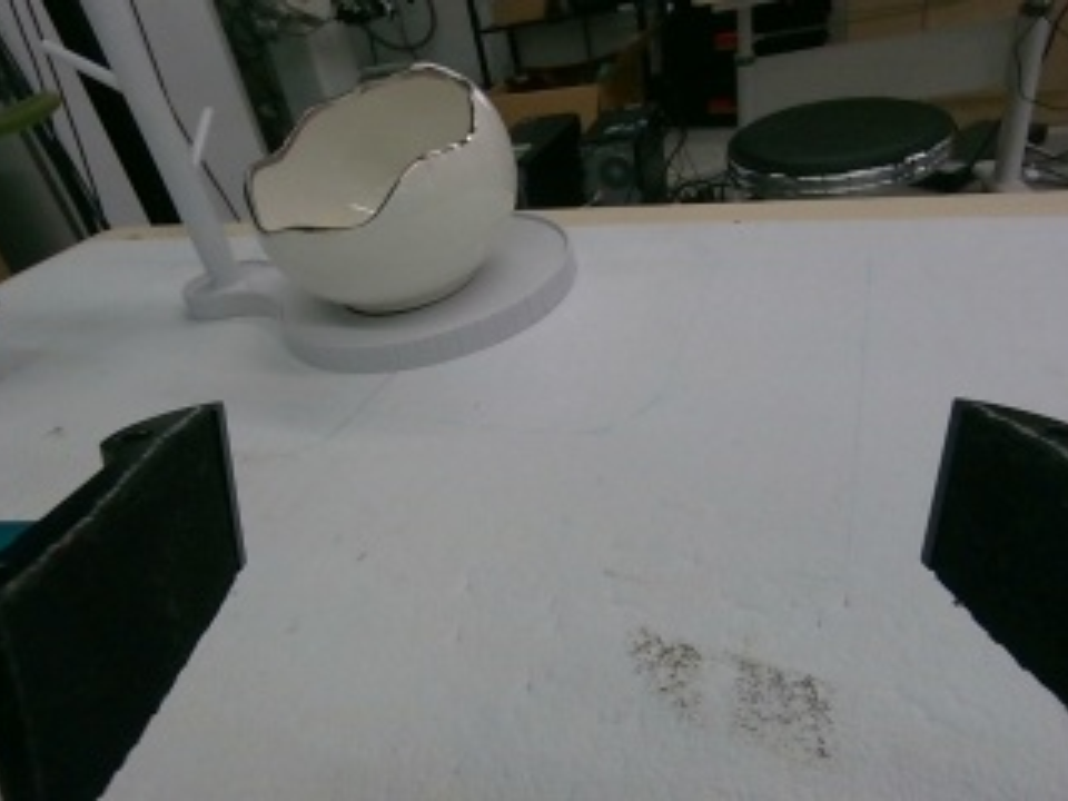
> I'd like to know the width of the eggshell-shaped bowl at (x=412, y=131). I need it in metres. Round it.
Around 0.12 metres
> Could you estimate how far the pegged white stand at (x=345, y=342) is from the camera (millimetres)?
Around 356 millimetres
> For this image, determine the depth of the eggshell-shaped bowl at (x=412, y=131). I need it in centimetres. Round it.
Around 37 centimetres
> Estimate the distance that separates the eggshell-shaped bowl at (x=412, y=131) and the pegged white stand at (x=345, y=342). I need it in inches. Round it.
Around 5 inches
